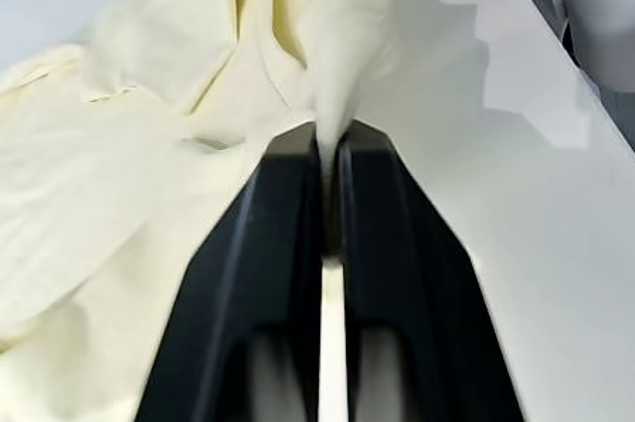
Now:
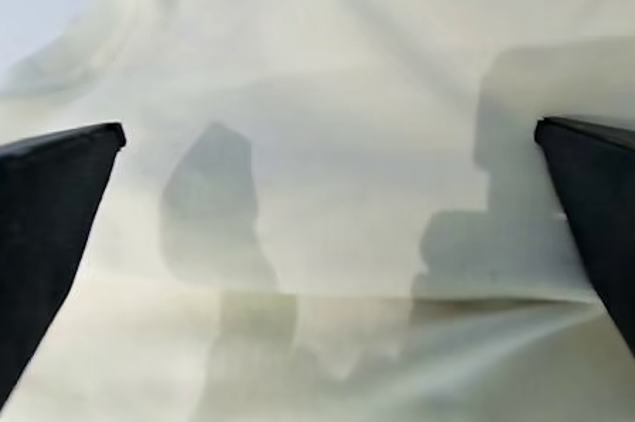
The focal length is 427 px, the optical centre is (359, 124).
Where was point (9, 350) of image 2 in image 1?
on the gripper
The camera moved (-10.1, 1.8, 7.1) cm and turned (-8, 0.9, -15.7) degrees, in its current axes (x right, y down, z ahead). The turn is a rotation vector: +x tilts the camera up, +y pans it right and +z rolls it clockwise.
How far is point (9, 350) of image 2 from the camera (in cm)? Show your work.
Match in image 1: it moves with the camera, so can't triangulate
Estimated depth ≈ 6.5 cm
